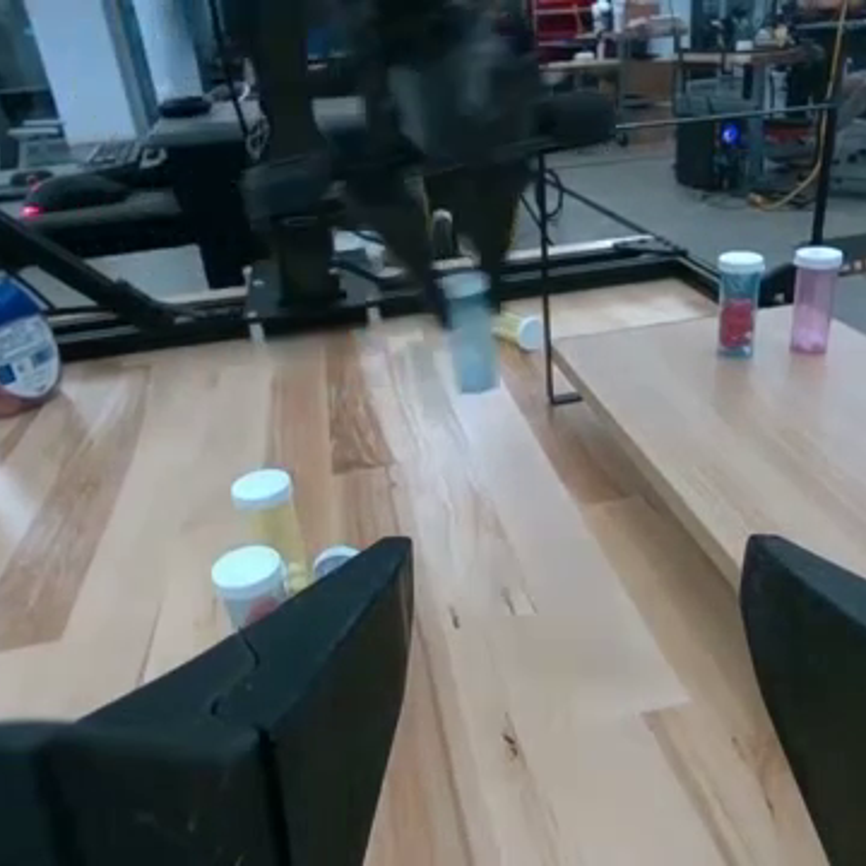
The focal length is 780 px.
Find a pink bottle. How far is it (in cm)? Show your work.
Position in the image: (819, 261)
Endpoints: (815, 352), (819, 249)
Apparent size = √((819 − 815)² + (352 − 249)²) = 103 px
Physical size ≈ 6.4 cm
Distance from the camera = focal length × physical size ÷ apparent size = 780 × 6.4 ÷ 103 = 48.5 cm
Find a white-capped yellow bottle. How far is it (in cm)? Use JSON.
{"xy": [263, 491], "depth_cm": 34.9}
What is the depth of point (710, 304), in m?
0.725
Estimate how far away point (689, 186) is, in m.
4.952
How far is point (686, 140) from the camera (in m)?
4.787
